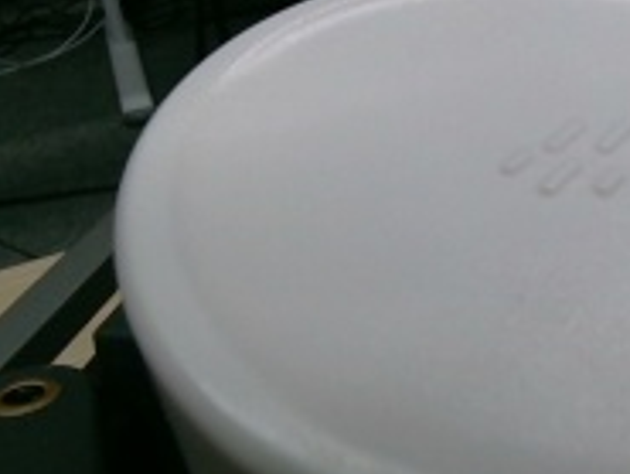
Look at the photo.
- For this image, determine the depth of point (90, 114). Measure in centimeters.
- It's roughly 231.3 centimeters from the lens.
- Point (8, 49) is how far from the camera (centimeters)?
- That's 263.0 centimeters.
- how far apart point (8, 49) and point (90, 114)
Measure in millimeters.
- Estimated: 538 millimeters.
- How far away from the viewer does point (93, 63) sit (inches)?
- The depth is 100.8 inches.
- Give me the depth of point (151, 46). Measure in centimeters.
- Close to 257.7 centimeters.
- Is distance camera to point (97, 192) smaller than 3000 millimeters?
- Yes.
